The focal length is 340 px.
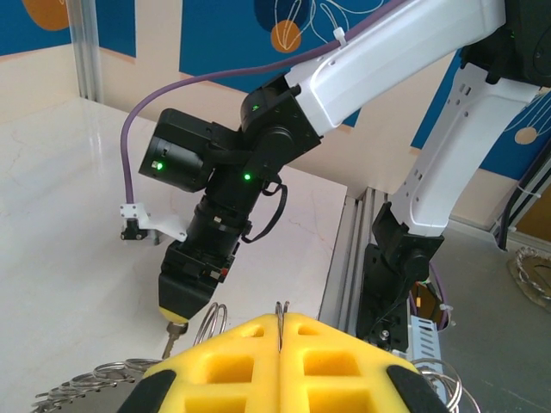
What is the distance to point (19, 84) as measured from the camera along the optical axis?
685mm

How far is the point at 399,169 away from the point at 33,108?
81.7 cm

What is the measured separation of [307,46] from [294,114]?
445 millimetres

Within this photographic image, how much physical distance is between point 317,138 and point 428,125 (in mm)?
466

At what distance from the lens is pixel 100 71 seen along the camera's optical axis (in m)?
0.826

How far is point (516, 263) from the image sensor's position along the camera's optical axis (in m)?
0.651

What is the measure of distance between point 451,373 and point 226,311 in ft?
1.005

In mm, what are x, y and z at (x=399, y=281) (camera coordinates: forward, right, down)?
(469, 171, 105)

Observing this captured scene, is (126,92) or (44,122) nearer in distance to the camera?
(44,122)

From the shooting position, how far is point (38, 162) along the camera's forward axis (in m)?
0.606

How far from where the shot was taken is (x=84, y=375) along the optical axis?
0.346 metres

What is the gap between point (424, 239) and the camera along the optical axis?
1.395 ft

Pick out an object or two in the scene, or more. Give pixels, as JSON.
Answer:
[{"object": "hoop", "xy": [280, 308]}]

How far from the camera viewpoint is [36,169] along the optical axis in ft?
1.929

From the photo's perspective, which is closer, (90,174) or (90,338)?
(90,338)

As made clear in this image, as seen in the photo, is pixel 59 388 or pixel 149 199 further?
pixel 149 199

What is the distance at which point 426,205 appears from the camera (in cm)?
40.3

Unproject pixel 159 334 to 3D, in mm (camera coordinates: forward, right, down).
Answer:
(402, -139, 153)
